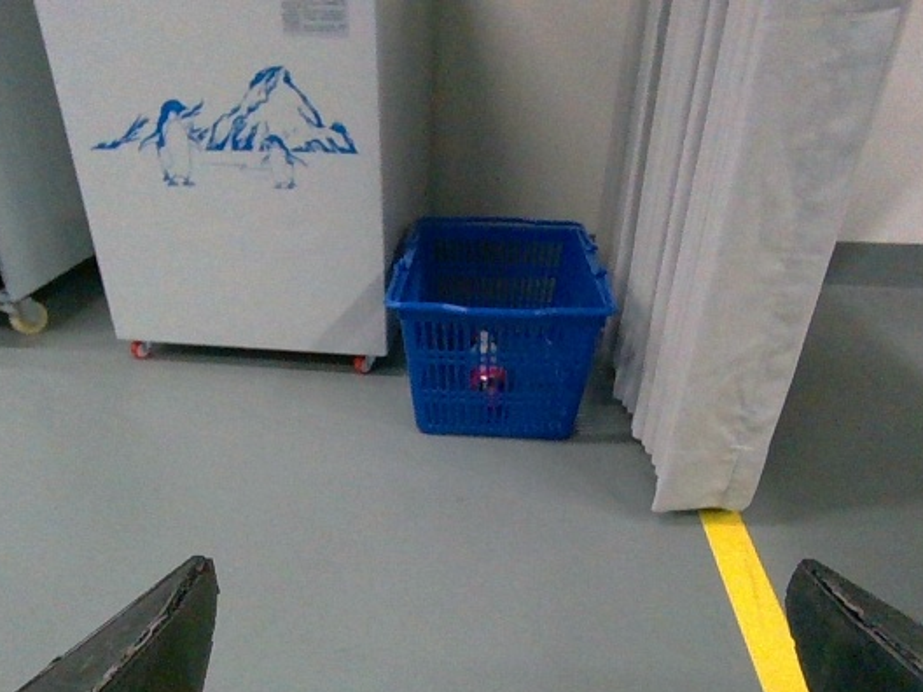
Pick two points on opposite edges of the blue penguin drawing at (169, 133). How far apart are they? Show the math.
Real span ≈ 12.5 cm
Edge pixels: (164, 181), (174, 100)
Apparent span = √((174 - 164)² + (181 - 100)²) = 82 px
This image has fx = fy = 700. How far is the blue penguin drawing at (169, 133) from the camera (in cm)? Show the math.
Distance = focal length · real span / apparent span = 700 · 12.5 / 82 = 106.7 cm
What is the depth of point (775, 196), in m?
0.720
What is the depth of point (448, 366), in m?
1.043
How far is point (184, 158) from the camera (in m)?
1.058
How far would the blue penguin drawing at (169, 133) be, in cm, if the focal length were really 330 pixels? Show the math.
Distance = focal length · real span / apparent span = 330 · 12.5 / 82 = 50.3 cm
